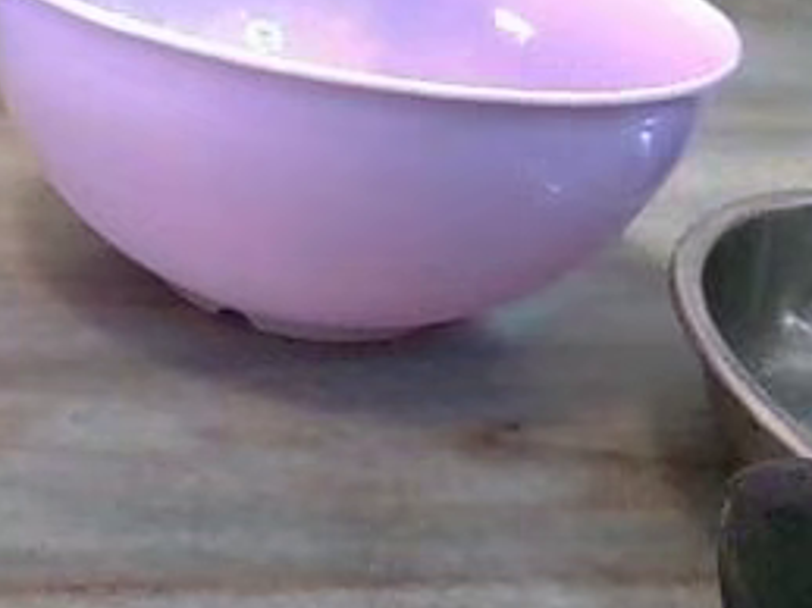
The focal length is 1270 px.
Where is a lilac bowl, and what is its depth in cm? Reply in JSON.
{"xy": [355, 117], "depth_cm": 17.6}
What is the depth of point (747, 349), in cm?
23.4
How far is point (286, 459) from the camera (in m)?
0.210
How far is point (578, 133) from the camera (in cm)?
18.4
